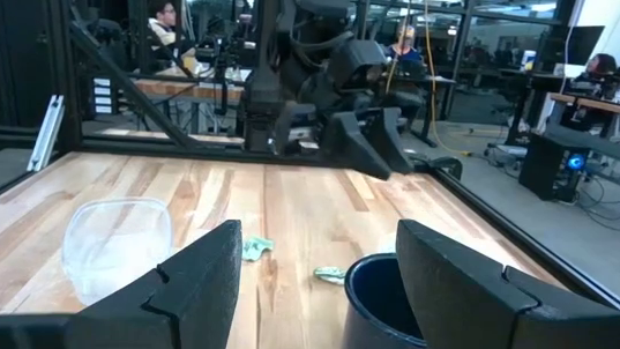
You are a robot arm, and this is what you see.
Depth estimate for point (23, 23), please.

approximately 2.936 m

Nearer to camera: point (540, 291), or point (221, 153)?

point (540, 291)

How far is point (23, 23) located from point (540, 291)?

approximately 3.940 m

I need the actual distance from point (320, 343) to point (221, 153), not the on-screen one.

approximately 0.486 m

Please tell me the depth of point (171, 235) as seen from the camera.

approximately 0.430 m

